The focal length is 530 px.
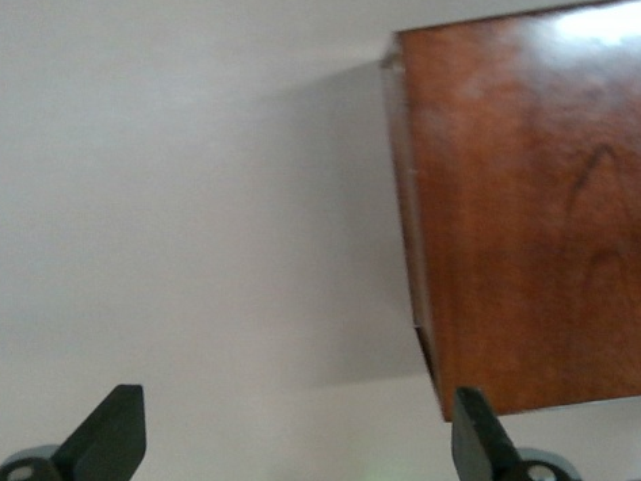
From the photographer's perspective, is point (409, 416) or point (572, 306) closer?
point (572, 306)

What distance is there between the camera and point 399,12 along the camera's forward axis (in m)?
0.599

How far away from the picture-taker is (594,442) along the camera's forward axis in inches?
27.92

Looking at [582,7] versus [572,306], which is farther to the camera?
[572,306]

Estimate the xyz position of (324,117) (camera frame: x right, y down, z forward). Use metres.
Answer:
(0.005, -0.150, 0.632)

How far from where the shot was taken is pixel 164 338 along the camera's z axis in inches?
28.03

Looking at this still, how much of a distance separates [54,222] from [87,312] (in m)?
0.126

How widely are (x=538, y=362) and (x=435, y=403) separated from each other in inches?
10.80

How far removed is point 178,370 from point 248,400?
10.4 cm

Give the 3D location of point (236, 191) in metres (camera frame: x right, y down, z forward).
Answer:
(-0.105, -0.062, 0.660)

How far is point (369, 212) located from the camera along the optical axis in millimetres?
656

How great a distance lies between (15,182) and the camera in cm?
67.3

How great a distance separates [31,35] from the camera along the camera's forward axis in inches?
24.80

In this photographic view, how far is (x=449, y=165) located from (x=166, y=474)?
23.96 inches

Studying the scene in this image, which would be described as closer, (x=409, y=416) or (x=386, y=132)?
(x=386, y=132)

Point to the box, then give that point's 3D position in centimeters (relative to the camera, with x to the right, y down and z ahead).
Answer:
(571, 195), at (20.8, -3.7, 42.9)

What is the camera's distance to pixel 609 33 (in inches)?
15.69

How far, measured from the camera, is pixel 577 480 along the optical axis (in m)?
0.108
